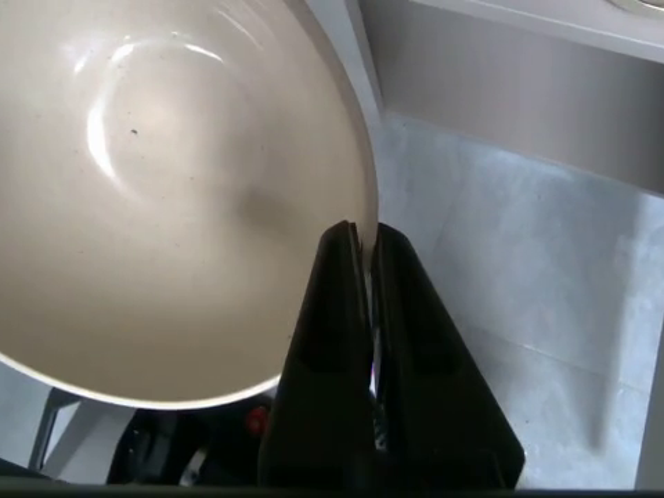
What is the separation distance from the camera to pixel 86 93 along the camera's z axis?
163 millimetres

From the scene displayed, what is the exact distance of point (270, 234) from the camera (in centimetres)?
16.7

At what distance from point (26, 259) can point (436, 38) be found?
21.18 inches

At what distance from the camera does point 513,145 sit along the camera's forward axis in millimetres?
555

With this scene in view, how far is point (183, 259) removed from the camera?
0.180 meters

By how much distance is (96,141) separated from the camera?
17.2 cm

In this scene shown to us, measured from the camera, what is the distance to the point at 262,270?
0.551ft

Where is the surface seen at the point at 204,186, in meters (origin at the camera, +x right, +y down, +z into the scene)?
(-0.049, -0.024, 0.175)

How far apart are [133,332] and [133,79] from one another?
9.3 centimetres

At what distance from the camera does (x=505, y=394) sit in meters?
0.683

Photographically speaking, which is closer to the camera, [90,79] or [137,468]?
[90,79]

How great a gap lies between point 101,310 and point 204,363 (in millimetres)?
48

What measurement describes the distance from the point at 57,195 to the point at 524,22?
11.60 inches

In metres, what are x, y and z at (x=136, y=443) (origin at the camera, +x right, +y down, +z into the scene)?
(-0.244, 0.243, 0.562)

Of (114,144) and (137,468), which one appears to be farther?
(137,468)

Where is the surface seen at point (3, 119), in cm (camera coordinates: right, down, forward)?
(-11.5, -4.5, 15.7)

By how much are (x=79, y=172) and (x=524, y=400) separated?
2.243 ft

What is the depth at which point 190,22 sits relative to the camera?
14.6cm

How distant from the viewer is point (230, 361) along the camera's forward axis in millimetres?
158

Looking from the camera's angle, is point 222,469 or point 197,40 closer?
point 197,40

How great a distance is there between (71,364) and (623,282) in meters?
0.696
